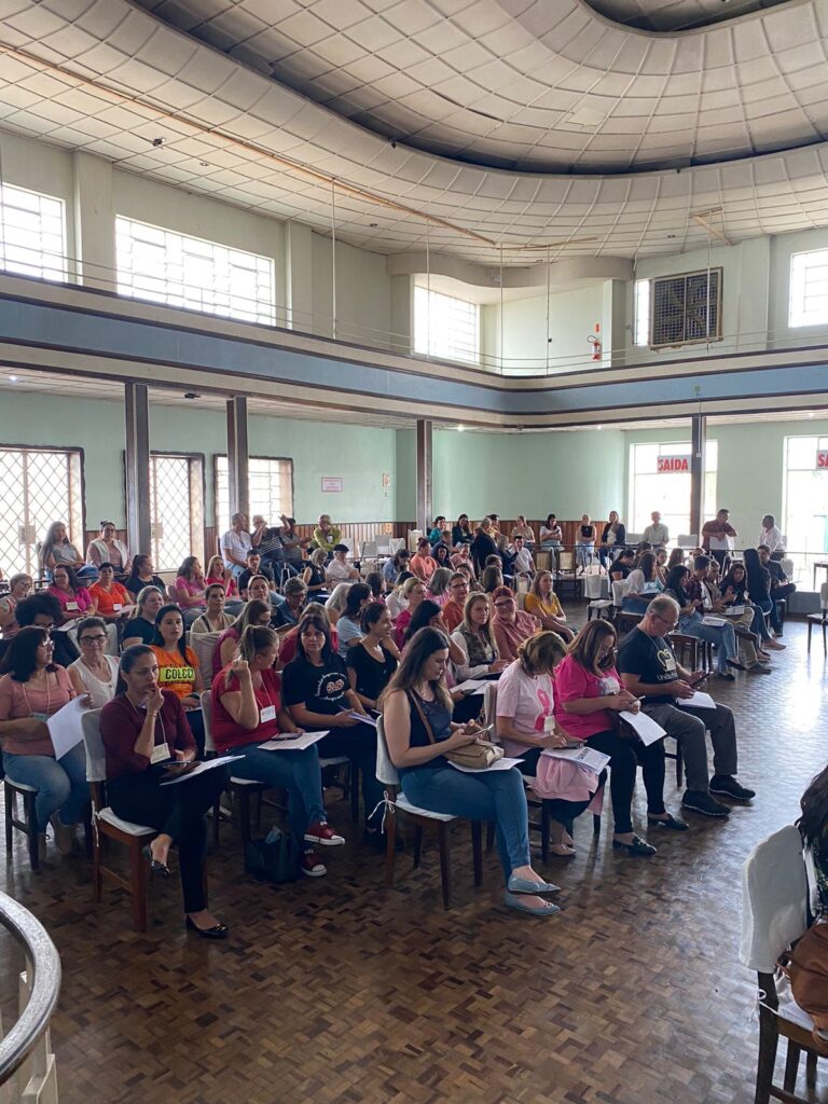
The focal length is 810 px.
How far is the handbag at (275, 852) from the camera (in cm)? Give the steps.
Edges: (273, 827), (273, 884)
Actual span ≈ 27.9 cm
Span in pixels = 884 − 827 = 57 px
Distance = focal length × actual span ÷ span in pixels = 810 × 27.9 ÷ 57 = 396.5 cm
